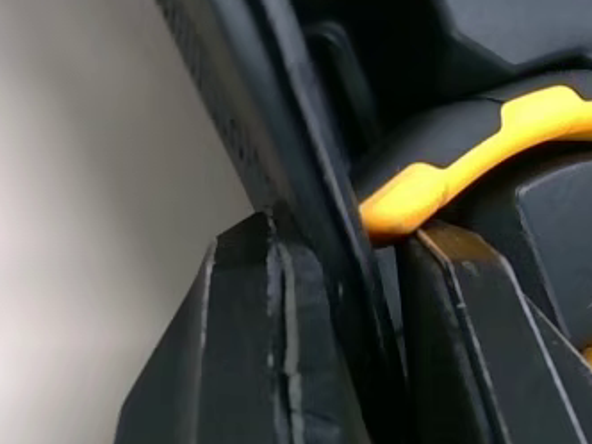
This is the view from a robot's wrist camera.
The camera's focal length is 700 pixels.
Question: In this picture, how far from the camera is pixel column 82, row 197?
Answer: 11.0 centimetres

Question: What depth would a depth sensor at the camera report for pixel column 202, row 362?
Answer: 6.3 centimetres

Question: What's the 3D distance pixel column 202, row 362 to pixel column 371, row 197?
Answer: 3.1 centimetres

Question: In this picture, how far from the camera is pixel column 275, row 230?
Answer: 8.0 centimetres

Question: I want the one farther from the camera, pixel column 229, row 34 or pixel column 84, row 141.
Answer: pixel column 84, row 141

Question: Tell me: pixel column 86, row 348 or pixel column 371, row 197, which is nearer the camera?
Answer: pixel column 371, row 197

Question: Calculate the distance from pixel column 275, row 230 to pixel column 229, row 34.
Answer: 2.2 centimetres

